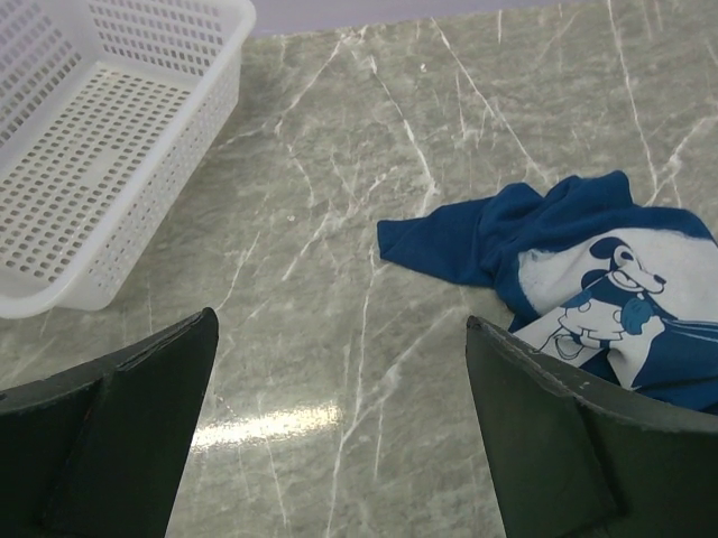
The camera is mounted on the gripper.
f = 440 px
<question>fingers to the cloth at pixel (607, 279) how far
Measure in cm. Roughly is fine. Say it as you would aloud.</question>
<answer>Twenty-three centimetres</answer>
